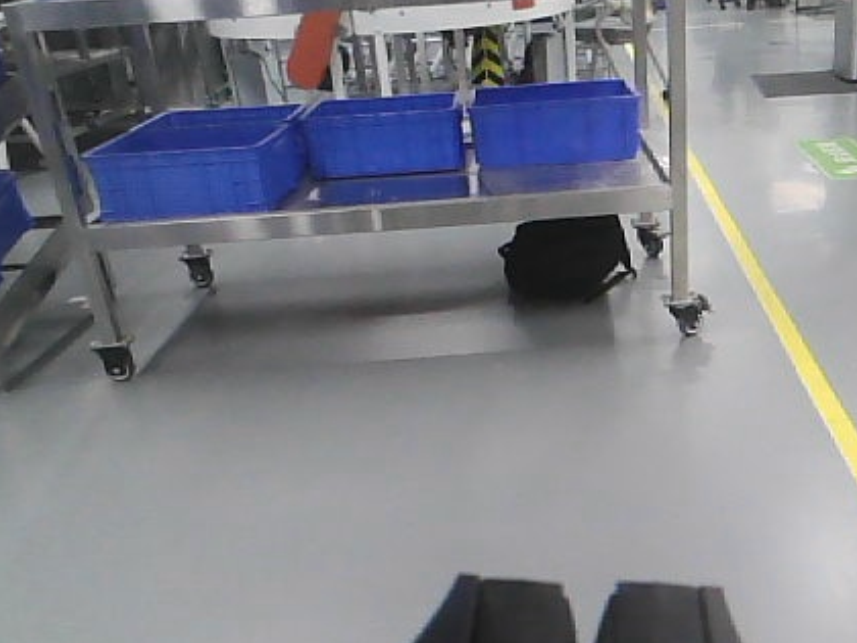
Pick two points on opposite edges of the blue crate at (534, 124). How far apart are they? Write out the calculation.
True span ≈ 42.5 cm
Endpoints: (475, 128), (638, 118)
Apparent span = √((638 - 475)² + (128 - 118)²) = 163 px
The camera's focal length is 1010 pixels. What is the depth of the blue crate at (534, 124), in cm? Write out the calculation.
Distance = focal length × true span / apparent span = 1010 × 42.5 / 163 = 263.3 cm
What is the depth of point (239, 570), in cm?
170.0
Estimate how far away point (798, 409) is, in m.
2.138
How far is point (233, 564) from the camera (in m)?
1.720
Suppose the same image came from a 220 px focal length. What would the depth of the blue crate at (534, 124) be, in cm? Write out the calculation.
Distance = focal length × true span / apparent span = 220 × 42.5 / 163 = 57.4 cm
